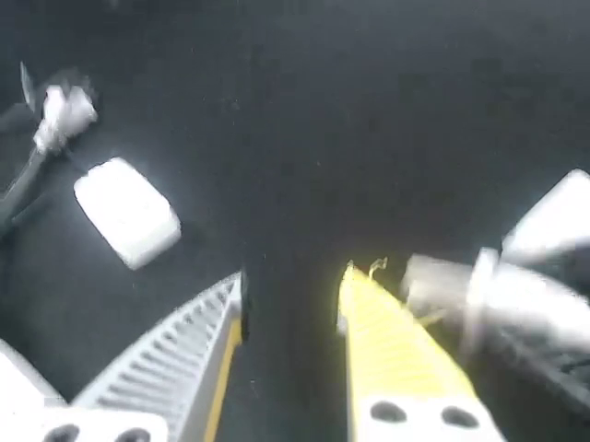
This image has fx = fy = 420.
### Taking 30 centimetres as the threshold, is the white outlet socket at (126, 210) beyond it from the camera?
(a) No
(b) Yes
a

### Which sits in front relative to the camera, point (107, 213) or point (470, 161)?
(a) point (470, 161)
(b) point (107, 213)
b

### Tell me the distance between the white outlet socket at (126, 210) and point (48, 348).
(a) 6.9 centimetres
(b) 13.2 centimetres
a

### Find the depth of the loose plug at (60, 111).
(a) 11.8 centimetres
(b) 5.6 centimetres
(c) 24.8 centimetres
c

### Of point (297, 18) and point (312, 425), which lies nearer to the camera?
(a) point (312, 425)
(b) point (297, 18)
a

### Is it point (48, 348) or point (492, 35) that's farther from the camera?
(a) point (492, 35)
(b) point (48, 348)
a

